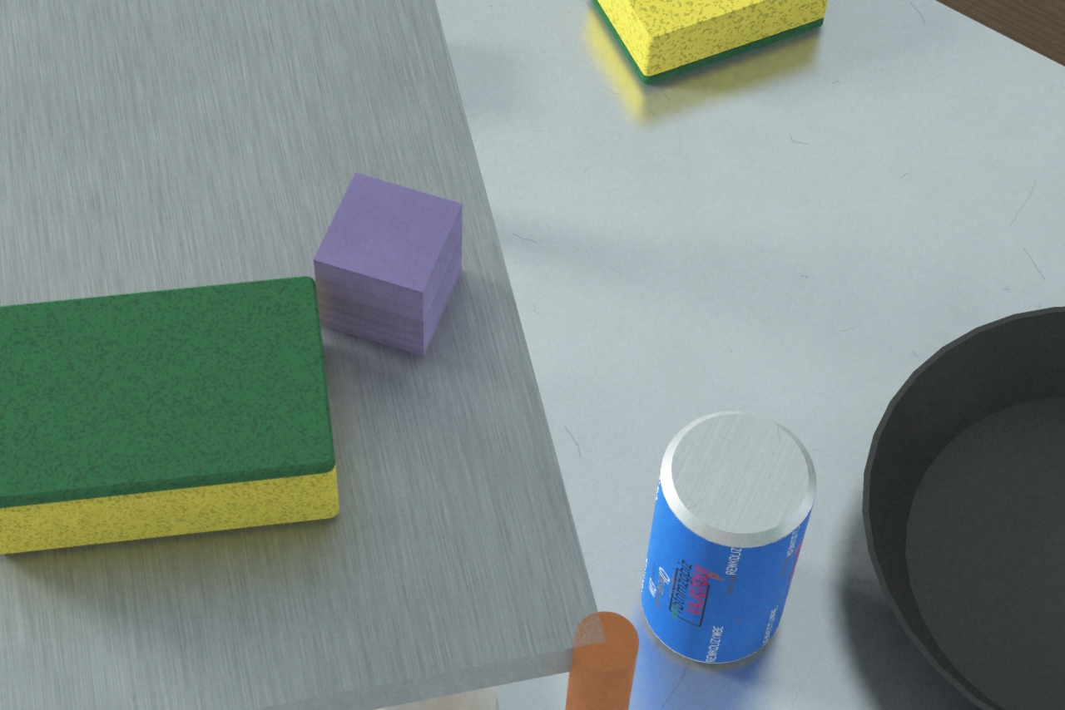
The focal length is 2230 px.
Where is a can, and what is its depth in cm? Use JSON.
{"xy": [725, 534], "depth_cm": 92.5}
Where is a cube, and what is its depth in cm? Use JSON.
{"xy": [388, 263], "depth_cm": 69.1}
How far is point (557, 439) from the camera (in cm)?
108.7
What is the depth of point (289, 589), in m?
0.67
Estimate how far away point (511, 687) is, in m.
1.02
